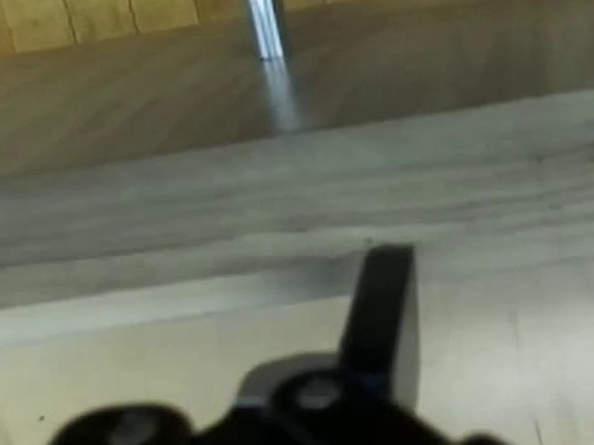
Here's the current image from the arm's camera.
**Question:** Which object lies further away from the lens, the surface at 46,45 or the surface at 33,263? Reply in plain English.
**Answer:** Looks like the surface at 46,45.

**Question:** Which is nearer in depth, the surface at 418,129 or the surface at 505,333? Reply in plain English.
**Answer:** The surface at 418,129 is nearer.

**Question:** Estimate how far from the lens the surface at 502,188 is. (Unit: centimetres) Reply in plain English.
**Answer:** The camera is 15.1 cm from the surface at 502,188.

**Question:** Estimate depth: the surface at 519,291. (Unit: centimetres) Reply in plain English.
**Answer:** Close to 27.0 cm.

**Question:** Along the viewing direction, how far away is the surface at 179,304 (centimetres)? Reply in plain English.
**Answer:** I'd estimate 16.6 cm.

